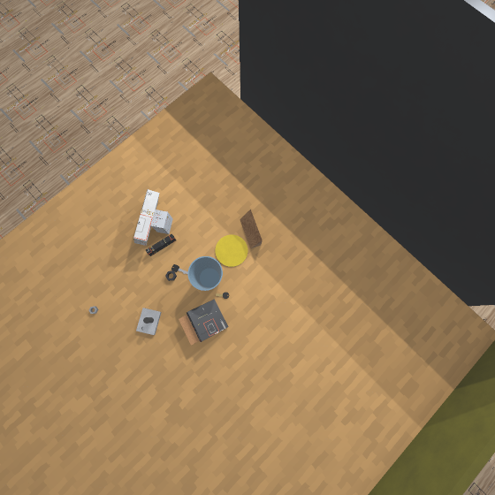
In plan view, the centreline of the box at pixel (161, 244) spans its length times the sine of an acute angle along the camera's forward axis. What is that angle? 33°
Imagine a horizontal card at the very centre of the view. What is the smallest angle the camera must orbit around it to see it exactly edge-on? 77°
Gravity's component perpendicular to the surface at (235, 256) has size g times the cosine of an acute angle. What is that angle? 0°
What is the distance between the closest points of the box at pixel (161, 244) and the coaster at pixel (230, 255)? 116 millimetres
